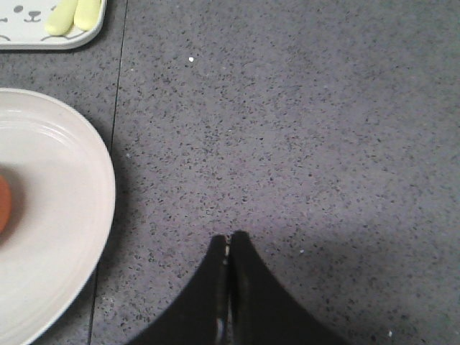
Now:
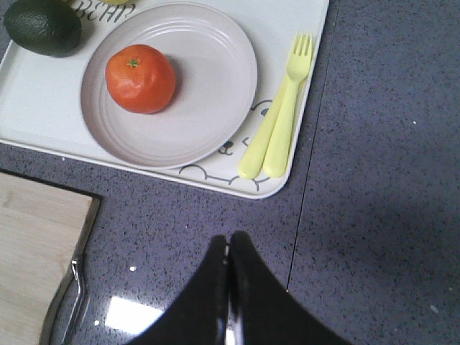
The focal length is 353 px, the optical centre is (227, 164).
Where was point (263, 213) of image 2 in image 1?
[79, 62]
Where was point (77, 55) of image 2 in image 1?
out of view
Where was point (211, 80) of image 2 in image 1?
out of view
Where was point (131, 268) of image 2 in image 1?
out of view
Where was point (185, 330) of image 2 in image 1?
on the gripper
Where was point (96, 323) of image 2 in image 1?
out of view
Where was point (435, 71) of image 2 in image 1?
out of view
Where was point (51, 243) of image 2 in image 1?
out of view
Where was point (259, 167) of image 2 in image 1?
[69, 21]
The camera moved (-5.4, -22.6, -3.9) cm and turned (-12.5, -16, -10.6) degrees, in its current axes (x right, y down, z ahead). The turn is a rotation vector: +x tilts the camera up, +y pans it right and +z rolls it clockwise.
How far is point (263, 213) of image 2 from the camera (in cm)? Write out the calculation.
In image 1: (79, 62)
Lens distortion: small
Corrected for the turn = (79, 62) rotated by (12.5, 16, 10.6) degrees = (205, -36)
Shift in y = -36 − 213 = -249 px
Pixels from centre = -36 − 164 = -200 px
Depth = (focal length × move down − pixels from centre × move ahead) / shift = (353 × (-22.6) − (-200) × (-3.9)) / (-249) = (-7977.8 − 780) / (-249) = -8757.8 / (-249) = 35.2 cm
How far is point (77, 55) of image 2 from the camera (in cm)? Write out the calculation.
In image 1: out of view, so can't triangulate
Depth by eye ≈ 44.4 cm
